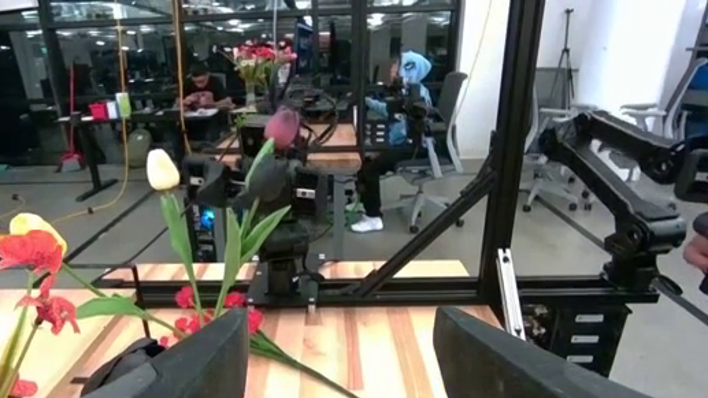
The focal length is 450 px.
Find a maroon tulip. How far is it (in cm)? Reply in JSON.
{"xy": [282, 125], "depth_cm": 54.0}
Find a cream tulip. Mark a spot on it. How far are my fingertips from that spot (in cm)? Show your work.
Where the fingertips would meet: at (346, 327), depth ≈ 11.0 cm
Cream tulip: at (163, 177), depth ≈ 49.2 cm
Ahead = object depth - fingertip depth = 49.2 - 11.0 = 38.2 cm
Right of the fingertips ≈ -16.8 cm
Down from the fingertips ≈ -10.1 cm
Straight-line distance = √(ahead² + right² + down²) = √(38.2² + (-16.8)² + (-10.1)²) = 42.9 cm
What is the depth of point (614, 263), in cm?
77.2
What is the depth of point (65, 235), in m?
3.451
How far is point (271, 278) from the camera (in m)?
0.781
